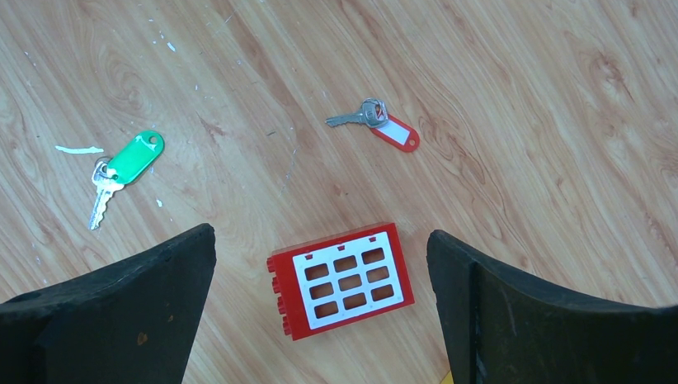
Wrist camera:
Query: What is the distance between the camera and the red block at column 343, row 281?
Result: ~261 mm
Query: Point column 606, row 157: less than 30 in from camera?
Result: yes
